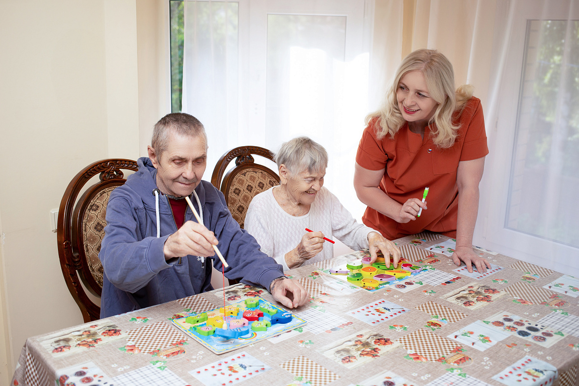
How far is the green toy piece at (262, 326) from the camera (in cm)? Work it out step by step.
Edge pixels: (251, 326), (271, 324)
True size ≈ 5.3 cm
Apparent size = √((271 − 251)² + (326 − 324)²) = 20 px
Focal length ≈ 460 px
Distance = focal length × true size / apparent size = 460 × 5.3 / 20 = 121.9 cm
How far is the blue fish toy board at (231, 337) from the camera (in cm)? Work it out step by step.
Edge pixels: (172, 320), (306, 322)
True size ≈ 35.6 cm
Apparent size = √((306 − 172)² + (322 − 320)²) = 134 px
Distance = focal length × true size / apparent size = 460 × 35.6 / 134 = 122.2 cm
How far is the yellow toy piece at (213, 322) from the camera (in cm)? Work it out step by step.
Edge pixels: (206, 321), (223, 321)
True size ≈ 4.7 cm
Apparent size = 223 − 206 = 17 px
Distance = focal length × true size / apparent size = 460 × 4.7 / 17 = 127.2 cm
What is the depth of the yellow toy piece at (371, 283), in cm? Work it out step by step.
Edge pixels: (361, 281), (379, 283)
True size ≈ 6.1 cm
Apparent size = √((379 − 361)² + (283 − 281)²) = 18 px
Distance = focal length × true size / apparent size = 460 × 6.1 / 18 = 155.9 cm
